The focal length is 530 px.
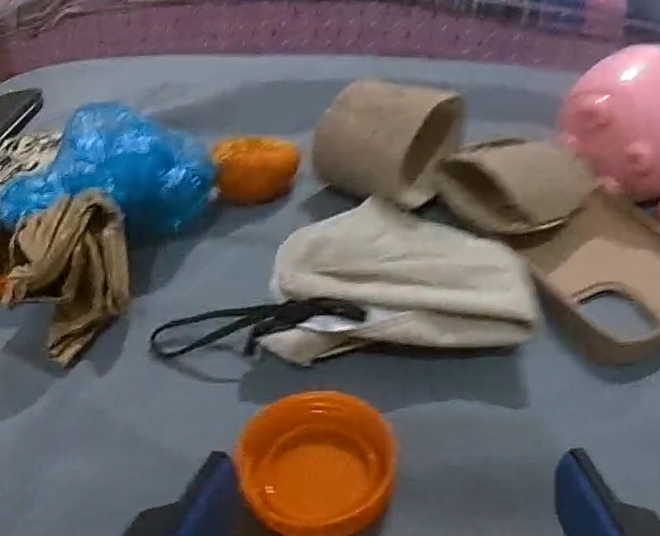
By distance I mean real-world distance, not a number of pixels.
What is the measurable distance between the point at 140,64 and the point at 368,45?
0.770 metres

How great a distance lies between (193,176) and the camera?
0.210 metres

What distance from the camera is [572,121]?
23.0 centimetres

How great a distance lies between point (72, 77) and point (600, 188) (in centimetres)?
43.0

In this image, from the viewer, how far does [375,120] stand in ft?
0.717

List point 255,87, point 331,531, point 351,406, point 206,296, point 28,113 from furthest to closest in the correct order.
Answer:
point 28,113, point 255,87, point 206,296, point 351,406, point 331,531

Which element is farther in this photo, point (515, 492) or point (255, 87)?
point (255, 87)

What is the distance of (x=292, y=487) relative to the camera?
0.415 ft

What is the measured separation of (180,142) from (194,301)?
0.221 feet

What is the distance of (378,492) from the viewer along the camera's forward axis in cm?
11.8

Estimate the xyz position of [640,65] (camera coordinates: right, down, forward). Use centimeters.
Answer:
(14.9, -10.4, 21.7)

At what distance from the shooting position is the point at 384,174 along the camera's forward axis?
0.212 meters

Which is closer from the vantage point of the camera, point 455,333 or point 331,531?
point 331,531

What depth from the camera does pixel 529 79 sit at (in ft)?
1.159

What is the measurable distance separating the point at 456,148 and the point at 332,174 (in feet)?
0.187

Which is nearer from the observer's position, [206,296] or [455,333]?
[455,333]

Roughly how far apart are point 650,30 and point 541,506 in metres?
1.106

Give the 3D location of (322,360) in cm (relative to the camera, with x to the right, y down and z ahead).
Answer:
(-0.3, 2.9, 16.7)

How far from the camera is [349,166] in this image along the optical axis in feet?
0.739

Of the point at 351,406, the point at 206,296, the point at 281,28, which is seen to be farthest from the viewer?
the point at 281,28

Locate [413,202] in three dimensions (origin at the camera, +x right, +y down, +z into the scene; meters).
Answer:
(0.035, -0.028, 0.223)

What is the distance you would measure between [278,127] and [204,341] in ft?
0.541

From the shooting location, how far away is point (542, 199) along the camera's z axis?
195mm
